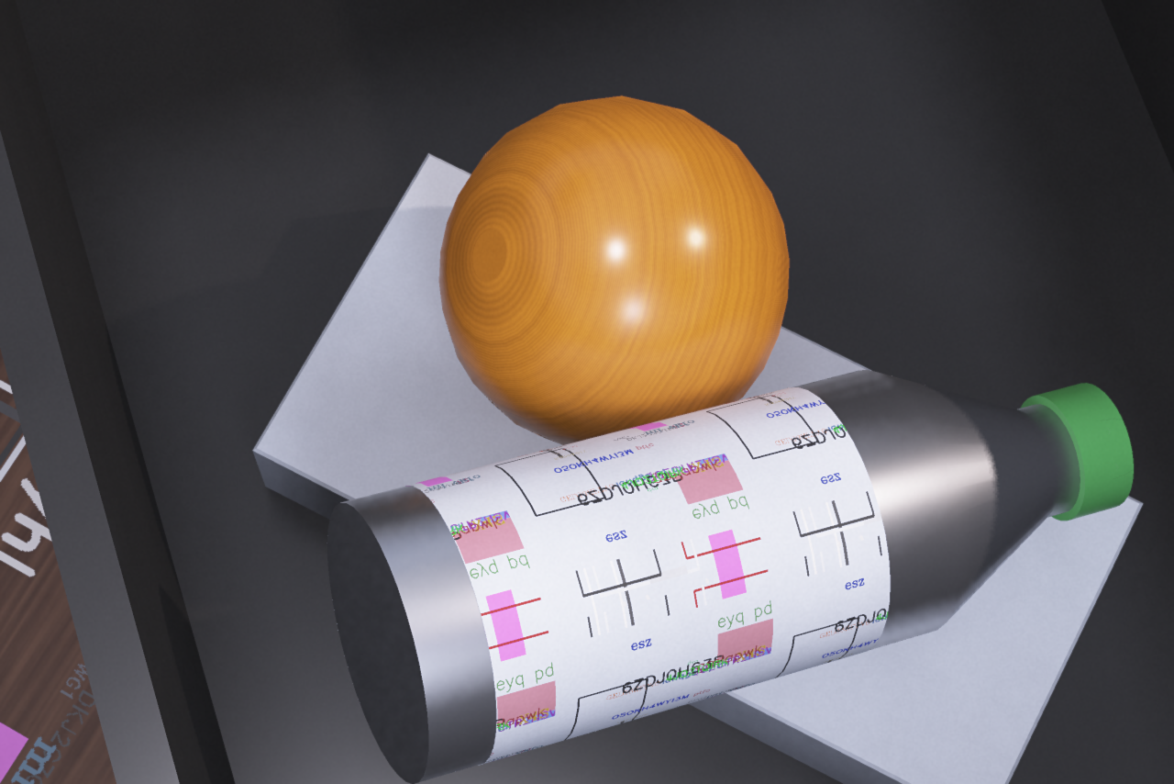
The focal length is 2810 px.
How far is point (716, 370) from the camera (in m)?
0.626
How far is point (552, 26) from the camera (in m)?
0.752
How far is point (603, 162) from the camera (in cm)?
61.9
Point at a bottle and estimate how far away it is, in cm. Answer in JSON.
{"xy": [693, 556], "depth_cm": 58.9}
